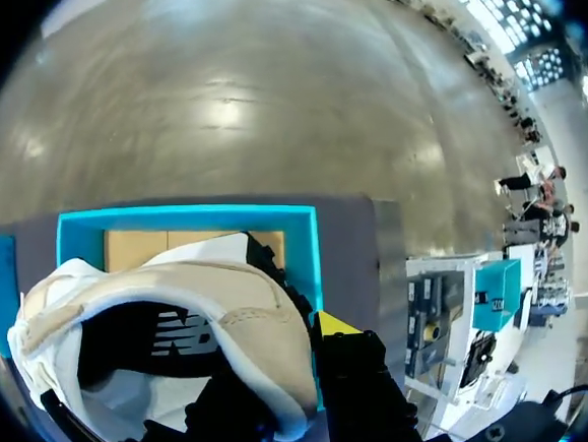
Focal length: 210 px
### From the camera, how far is the spot at x=435, y=122?
2.02 metres

### Figure out whether the shoebox at x=314, y=248 or the spot at x=239, y=191 is nearer the camera.
The shoebox at x=314, y=248

### What depth would a depth sensor at the camera report for the spot at x=412, y=209?
1.58 metres

### Find the distance between the spot at x=401, y=75 and the camera.
2.01 metres

### Tell me the distance from the camera to the spot at x=254, y=133.
1.27 metres

### What's the distance from my viewpoint to the spot at x=360, y=269?
0.43 metres

### distance camera the spot at x=432, y=359
0.95 metres

